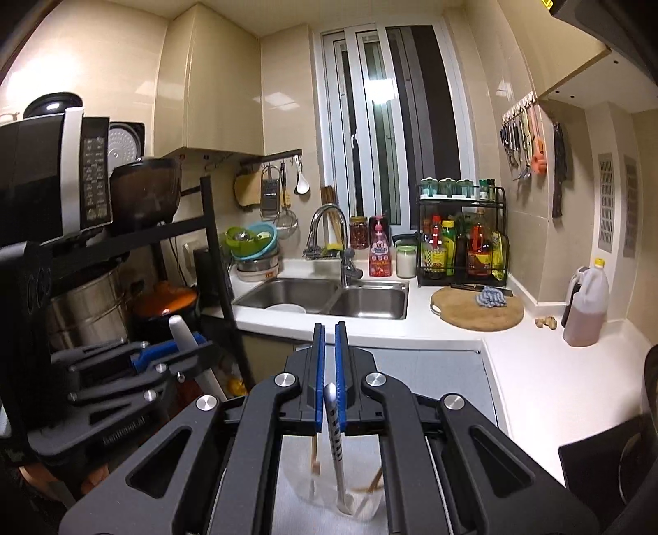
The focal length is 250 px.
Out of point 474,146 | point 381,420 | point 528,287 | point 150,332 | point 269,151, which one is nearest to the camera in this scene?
point 381,420

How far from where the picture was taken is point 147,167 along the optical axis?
0.477 m

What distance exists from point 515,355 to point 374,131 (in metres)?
1.167

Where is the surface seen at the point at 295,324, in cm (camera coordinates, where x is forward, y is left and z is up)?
(80.0, 10.8, -17.6)

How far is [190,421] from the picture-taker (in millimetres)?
56

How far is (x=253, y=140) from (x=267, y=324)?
3.032ft

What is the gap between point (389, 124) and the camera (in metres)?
1.104

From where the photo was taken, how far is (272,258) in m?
1.262

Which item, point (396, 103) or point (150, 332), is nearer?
point (150, 332)

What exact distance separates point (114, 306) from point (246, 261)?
0.760 metres

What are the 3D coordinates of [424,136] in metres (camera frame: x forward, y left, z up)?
(1.056, -0.470, 0.655)

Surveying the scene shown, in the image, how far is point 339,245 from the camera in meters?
1.073

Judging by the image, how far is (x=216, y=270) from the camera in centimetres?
76.2

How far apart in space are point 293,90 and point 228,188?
2.142ft

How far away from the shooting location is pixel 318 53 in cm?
103.5

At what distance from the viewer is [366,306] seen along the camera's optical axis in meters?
1.079

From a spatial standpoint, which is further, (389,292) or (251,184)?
(251,184)

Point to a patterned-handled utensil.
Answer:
(335, 436)
